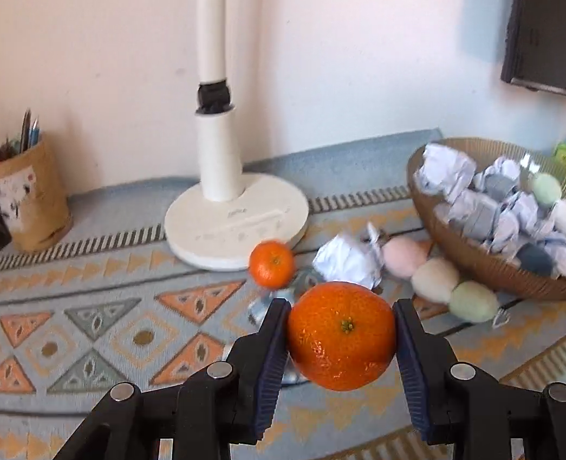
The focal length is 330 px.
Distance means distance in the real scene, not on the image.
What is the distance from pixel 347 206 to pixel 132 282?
251mm

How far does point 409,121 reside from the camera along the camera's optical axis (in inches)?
17.73

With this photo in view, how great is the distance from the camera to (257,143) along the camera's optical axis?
42.8cm

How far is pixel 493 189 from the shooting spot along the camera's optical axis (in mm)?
303

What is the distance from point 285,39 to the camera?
1.155ft

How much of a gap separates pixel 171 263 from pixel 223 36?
22.4 cm

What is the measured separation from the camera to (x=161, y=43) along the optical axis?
0.323 meters

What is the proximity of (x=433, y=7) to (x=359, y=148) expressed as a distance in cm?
23.5

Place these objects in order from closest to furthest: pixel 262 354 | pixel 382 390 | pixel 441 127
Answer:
1. pixel 262 354
2. pixel 382 390
3. pixel 441 127

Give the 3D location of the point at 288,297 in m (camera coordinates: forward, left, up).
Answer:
(0.280, -0.004, -0.057)

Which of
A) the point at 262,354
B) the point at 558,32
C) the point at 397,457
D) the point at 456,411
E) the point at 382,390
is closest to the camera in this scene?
the point at 456,411

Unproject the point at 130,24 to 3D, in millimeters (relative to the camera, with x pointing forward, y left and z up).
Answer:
(299, 185, 228)

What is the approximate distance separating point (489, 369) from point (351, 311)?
0.187m

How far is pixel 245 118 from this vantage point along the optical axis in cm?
40.4

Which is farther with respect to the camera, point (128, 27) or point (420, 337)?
point (128, 27)

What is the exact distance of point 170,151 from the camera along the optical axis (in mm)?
406

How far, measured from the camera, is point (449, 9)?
1.145ft

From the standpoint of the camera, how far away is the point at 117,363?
22.9 centimetres

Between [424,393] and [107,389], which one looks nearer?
[424,393]

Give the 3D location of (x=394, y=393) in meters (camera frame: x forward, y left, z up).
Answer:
(0.202, -0.073, -0.114)

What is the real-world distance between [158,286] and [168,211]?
0.317ft

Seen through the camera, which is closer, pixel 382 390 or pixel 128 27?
pixel 382 390

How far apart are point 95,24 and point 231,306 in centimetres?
34.6
